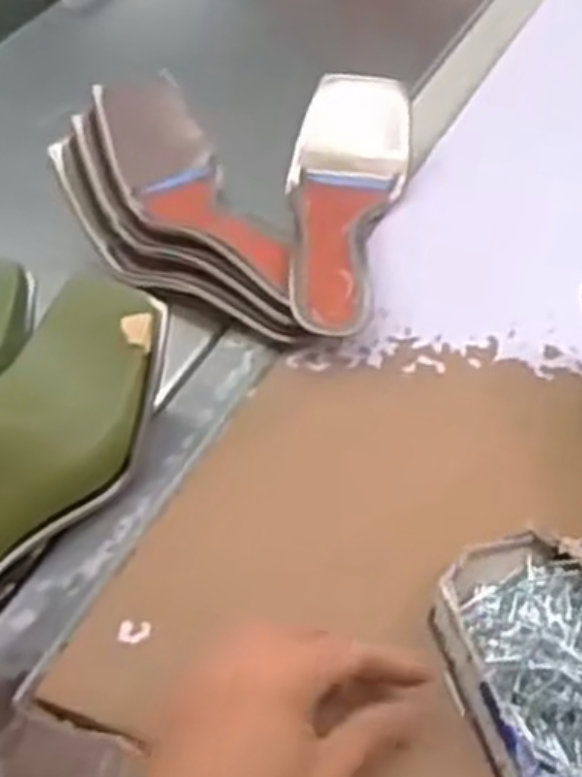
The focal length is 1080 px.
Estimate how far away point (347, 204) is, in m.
0.684
